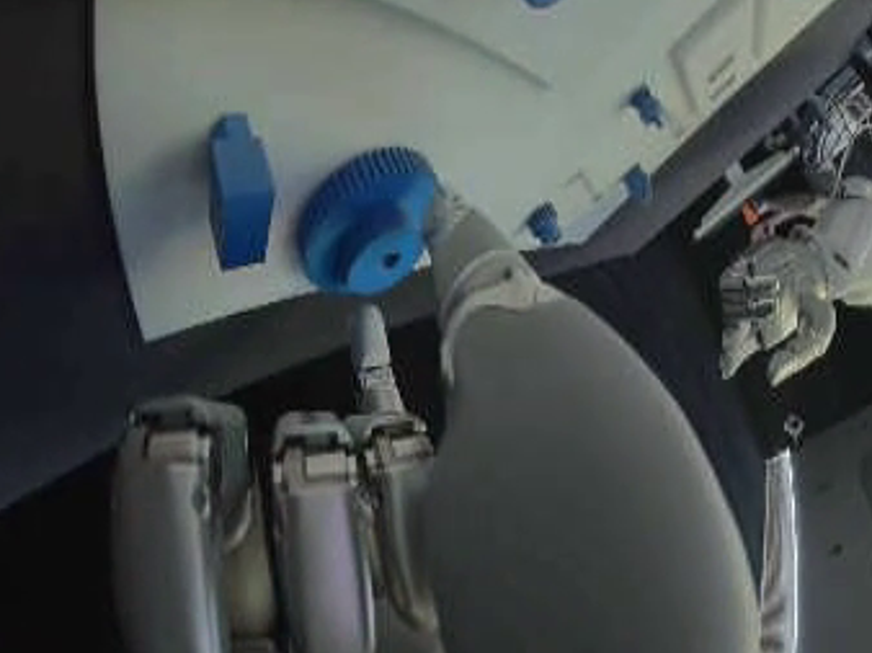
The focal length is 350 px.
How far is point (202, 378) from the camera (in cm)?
16.4
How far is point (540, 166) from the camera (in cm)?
18.4
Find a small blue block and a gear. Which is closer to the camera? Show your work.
Small blue block: pixel (241, 189), depth ≈ 6.4 cm
Gear: pixel (370, 223), depth ≈ 11.6 cm
Comparison: 6.4 < 11.6
Closer: small blue block
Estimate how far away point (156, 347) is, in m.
0.119
